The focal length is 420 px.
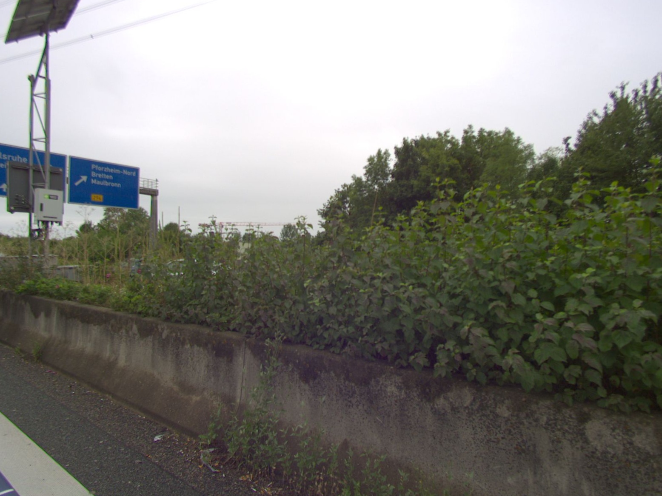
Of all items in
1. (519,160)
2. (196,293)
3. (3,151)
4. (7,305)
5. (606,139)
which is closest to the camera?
(196,293)

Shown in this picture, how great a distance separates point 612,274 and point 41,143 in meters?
11.2

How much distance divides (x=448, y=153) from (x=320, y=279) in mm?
35617

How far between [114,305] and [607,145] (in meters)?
26.2

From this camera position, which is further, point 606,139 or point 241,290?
point 606,139

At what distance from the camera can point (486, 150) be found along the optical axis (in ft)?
115

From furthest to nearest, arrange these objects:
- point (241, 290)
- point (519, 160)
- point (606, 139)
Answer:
point (519, 160) → point (606, 139) → point (241, 290)

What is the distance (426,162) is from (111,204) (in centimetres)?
2982

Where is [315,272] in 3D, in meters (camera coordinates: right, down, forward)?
(-0.14, 0.21, 3.76)

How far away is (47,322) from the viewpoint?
574 centimetres

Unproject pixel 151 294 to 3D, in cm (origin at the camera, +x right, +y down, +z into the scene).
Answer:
(-198, 50, 459)

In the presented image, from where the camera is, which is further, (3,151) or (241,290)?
(3,151)

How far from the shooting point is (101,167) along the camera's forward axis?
39.5 m

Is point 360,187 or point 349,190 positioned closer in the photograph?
point 360,187

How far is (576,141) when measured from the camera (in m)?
30.4

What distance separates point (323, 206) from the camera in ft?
147

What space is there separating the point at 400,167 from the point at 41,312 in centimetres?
3293

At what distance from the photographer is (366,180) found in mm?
37101

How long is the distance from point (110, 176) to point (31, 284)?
37.3 metres

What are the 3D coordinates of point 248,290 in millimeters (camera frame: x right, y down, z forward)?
(-800, 393, 4052)

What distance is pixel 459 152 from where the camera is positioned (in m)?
33.3

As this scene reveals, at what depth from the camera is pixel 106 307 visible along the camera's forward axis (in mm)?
5236

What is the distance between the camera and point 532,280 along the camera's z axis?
6.70 feet
